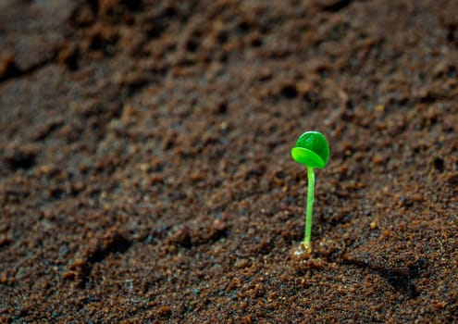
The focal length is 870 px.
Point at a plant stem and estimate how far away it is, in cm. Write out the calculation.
Location: (309, 209)
Edges: (307, 252), (311, 168)
Apparent size = √((311 − 307)² + (252 − 168)²) = 84 px
Real size ≈ 2.8 cm
Depth = focal length × real size / apparent size = 870 × 2.8 / 84 = 29.0 cm
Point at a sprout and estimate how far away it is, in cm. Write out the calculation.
Location: (310, 159)
Edges: (306, 255), (312, 131)
Apparent size = √((312 − 306)² + (255 − 131)²) = 124 px
Real size ≈ 3.7 cm
Depth = focal length × real size / apparent size = 870 × 3.7 / 124 = 26.0 cm
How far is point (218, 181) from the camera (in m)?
0.318
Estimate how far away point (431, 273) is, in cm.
26.8
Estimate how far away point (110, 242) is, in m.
0.302
